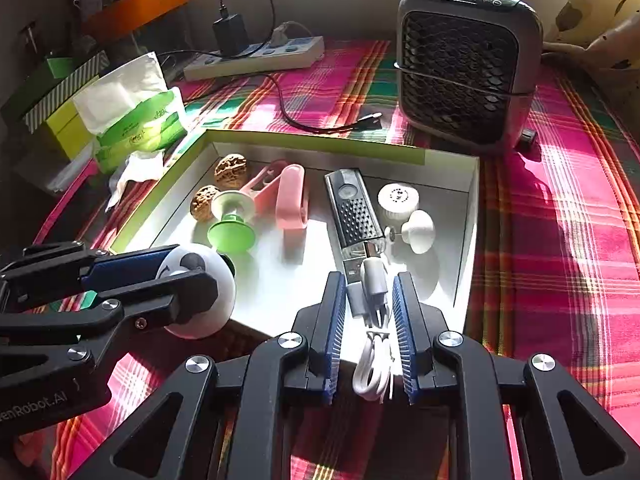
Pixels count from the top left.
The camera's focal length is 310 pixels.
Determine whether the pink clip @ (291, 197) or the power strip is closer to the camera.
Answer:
pink clip
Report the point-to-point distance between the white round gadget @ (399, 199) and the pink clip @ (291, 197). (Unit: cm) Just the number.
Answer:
7.2
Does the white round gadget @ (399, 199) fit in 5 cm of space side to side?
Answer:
Yes
